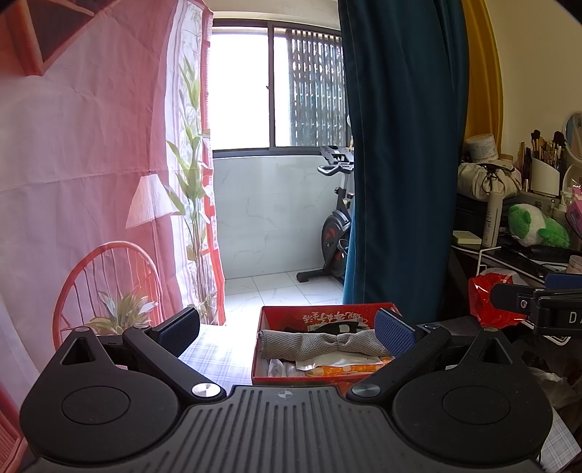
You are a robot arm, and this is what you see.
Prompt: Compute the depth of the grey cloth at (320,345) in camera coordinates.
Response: 46.6 cm

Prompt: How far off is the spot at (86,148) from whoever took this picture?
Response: 39.0 cm

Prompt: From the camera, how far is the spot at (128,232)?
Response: 55.6 cm

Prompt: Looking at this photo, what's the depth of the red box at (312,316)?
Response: 60.1 cm

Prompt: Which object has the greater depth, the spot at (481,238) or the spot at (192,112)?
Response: the spot at (192,112)

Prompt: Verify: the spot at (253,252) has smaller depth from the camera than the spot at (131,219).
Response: no

